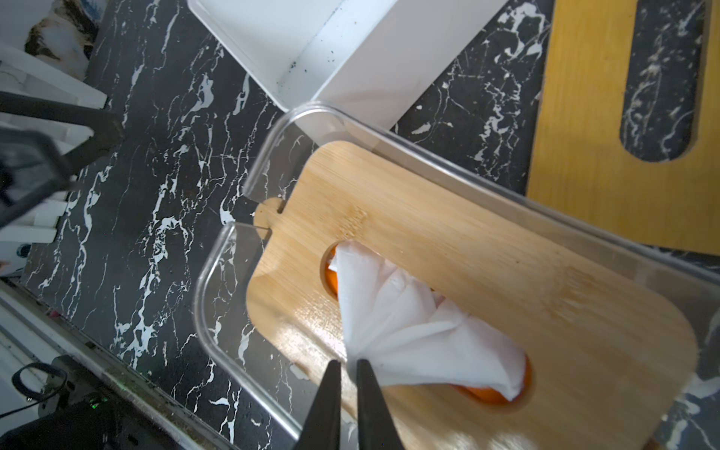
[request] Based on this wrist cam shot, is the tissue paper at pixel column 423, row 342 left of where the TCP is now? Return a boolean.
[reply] false
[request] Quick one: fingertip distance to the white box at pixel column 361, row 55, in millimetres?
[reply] 136 millimeters
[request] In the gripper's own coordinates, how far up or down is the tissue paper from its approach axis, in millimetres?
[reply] 3 millimeters up
